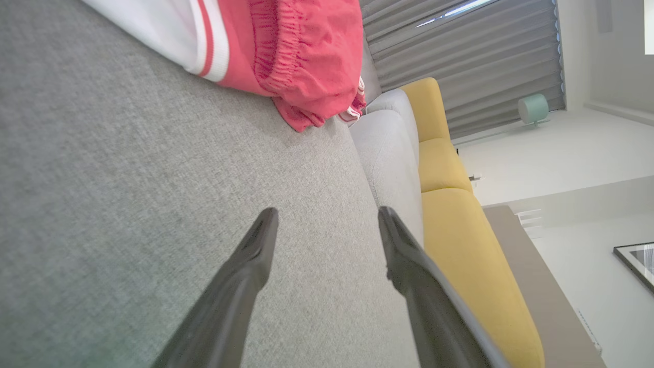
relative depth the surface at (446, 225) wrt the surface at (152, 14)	117.5 centimeters.
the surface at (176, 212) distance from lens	11.5 centimeters.
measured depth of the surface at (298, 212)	19.6 centimeters.
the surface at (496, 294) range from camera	84.1 centimeters.
